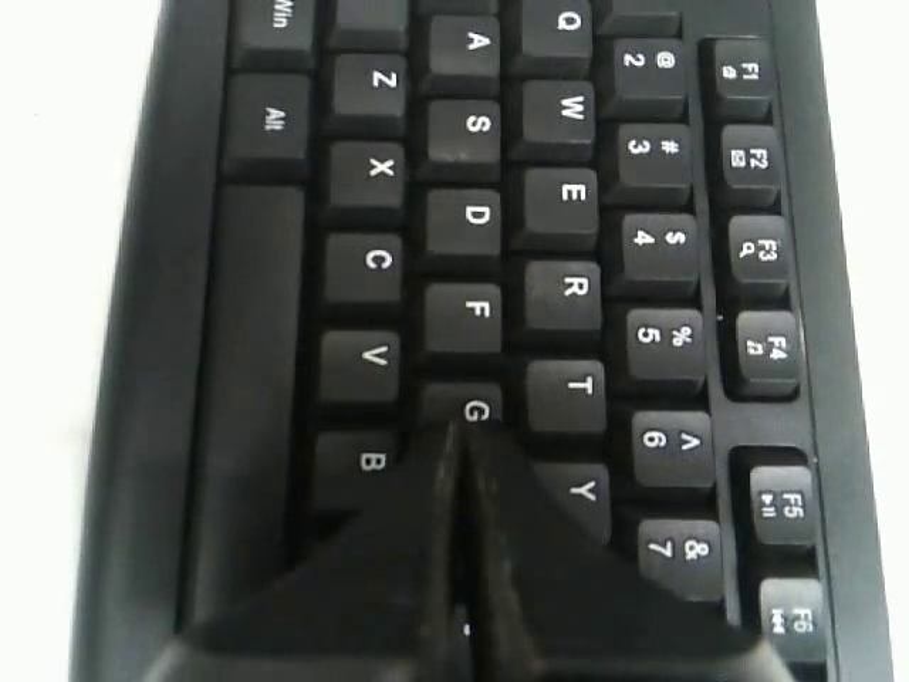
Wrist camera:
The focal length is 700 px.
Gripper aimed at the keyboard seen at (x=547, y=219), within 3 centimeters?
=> no
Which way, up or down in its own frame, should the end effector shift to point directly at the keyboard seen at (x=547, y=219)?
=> up
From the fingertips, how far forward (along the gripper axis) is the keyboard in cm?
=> 3.0
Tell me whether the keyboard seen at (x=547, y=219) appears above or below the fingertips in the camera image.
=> above
